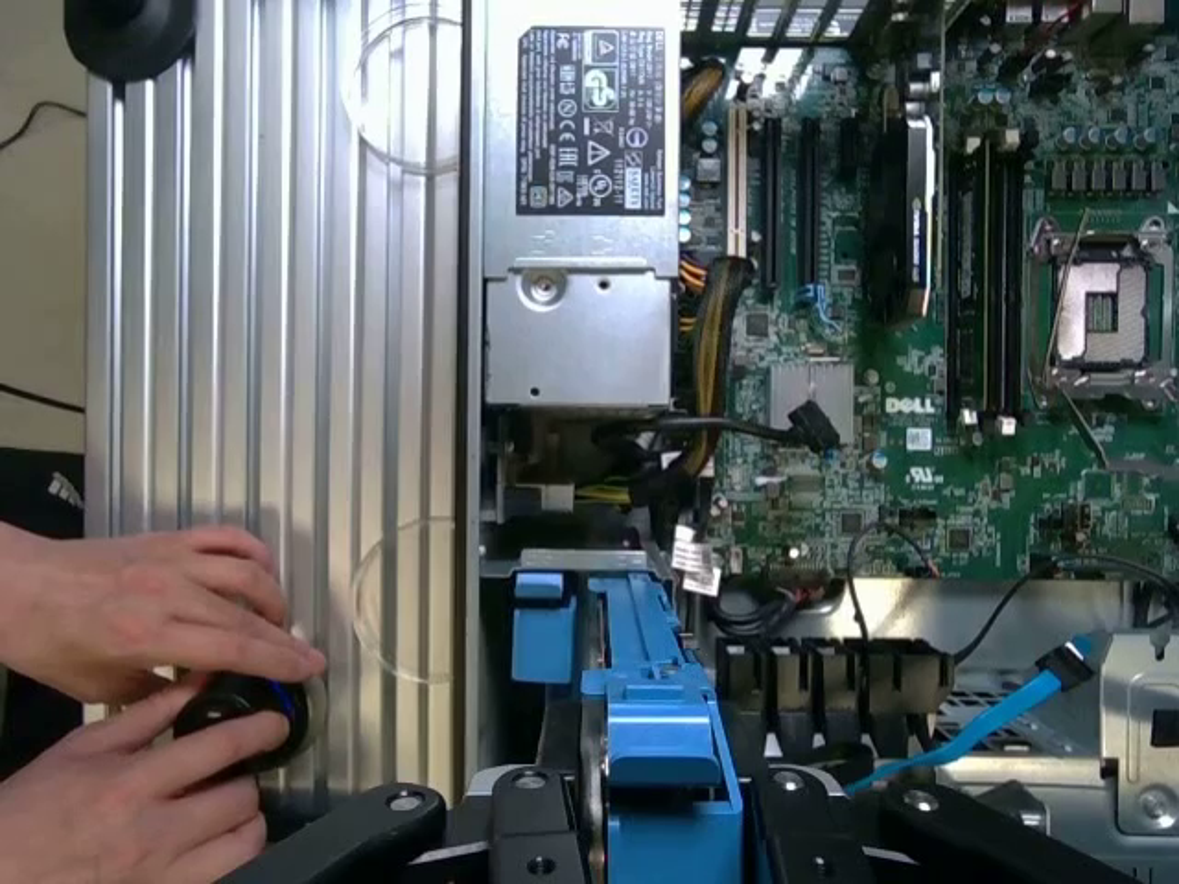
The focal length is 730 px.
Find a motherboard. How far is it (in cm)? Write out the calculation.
Location: (997, 391)
Opposite edges: (929, 41), (929, 549)
Size in pixels = 549 - 41 = 508 px
Actual size ≈ 25.0 cm
Distance = focal length * actual size / size in pixels = 730 * 25.0 / 508 = 35.9 cm
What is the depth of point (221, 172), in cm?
42.3
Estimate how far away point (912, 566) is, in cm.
39.1
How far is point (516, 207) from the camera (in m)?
0.25
